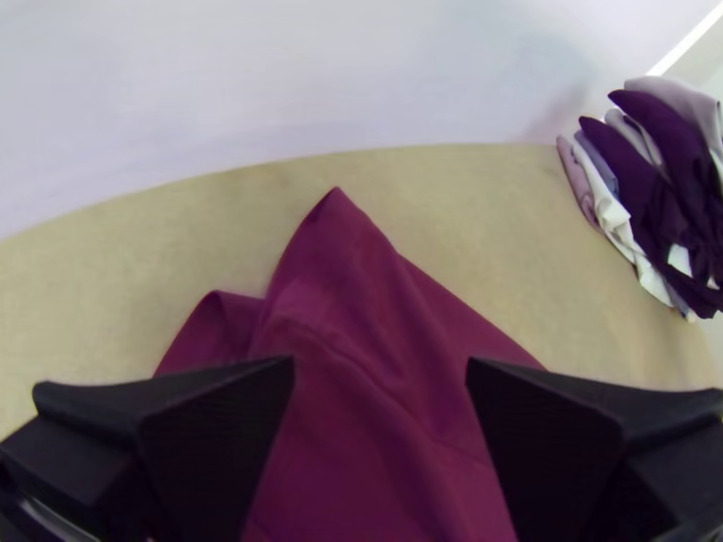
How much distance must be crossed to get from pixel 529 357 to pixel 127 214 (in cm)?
24.0

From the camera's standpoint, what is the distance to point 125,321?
121 mm

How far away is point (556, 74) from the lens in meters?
0.385

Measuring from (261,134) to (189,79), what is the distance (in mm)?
83

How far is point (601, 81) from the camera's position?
45.2 centimetres

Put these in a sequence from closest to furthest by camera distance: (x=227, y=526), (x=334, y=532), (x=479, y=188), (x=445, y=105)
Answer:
(x=227, y=526) → (x=334, y=532) → (x=479, y=188) → (x=445, y=105)

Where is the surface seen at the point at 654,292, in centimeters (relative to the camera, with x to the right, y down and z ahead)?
(36.8, 2.5, 32.1)

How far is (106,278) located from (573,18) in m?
0.526

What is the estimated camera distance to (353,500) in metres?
0.123

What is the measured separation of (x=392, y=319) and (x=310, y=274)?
46 mm

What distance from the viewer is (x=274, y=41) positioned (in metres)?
0.195

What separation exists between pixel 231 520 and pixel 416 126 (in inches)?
14.51

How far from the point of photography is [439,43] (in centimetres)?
26.6

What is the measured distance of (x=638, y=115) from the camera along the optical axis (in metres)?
0.262

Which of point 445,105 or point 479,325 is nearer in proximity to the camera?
point 479,325

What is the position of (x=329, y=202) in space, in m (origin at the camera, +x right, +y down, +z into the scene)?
(-0.018, -0.038, 0.187)

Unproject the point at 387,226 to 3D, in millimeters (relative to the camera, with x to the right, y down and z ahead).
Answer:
(15, -26, 198)

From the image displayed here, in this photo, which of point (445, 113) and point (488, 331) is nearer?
point (488, 331)

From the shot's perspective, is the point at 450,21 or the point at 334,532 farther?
the point at 450,21

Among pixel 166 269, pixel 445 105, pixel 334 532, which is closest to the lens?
pixel 334 532

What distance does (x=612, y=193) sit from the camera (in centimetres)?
29.0

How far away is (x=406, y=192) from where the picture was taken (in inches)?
8.59

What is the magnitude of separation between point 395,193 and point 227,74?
0.473 feet
